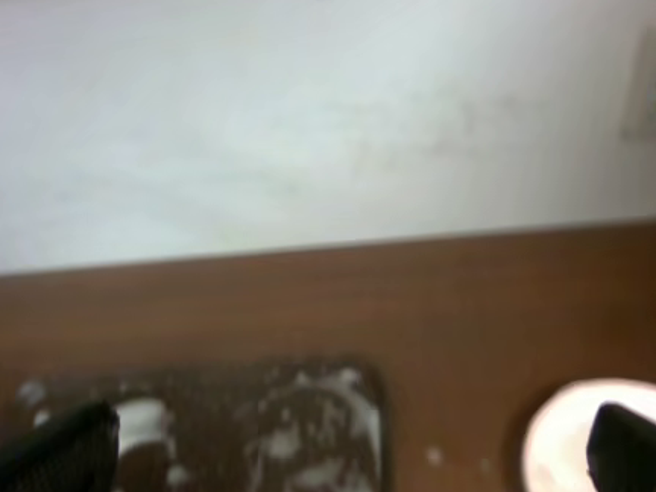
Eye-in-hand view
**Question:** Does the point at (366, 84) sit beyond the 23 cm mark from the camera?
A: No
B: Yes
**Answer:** B

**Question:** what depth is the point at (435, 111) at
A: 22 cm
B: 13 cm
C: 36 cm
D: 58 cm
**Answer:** D

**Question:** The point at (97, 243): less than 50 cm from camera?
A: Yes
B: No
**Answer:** B

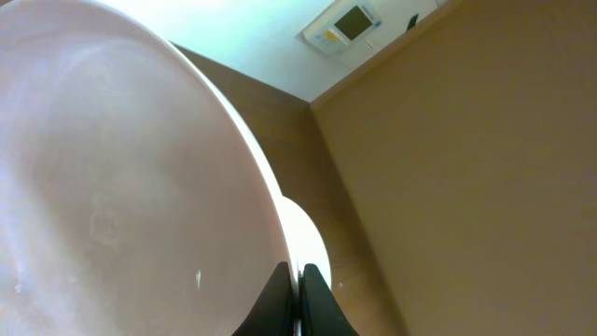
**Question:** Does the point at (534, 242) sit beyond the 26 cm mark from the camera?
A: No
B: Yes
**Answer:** B

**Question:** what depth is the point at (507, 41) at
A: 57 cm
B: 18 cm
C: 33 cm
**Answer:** A

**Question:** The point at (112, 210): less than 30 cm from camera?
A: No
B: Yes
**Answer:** B

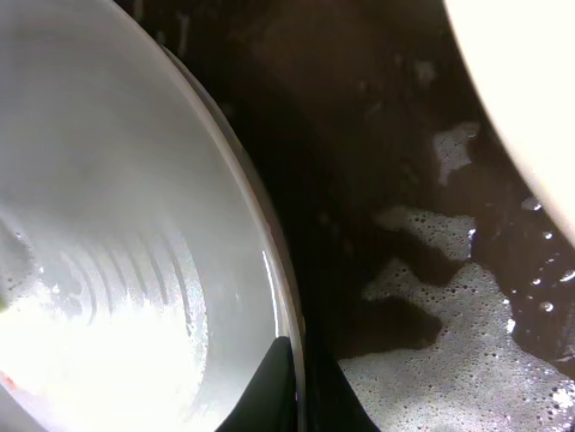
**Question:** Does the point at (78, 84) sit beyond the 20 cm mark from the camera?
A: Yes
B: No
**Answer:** B

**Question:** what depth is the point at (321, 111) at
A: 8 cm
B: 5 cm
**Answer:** A

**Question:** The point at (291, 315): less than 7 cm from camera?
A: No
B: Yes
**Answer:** A

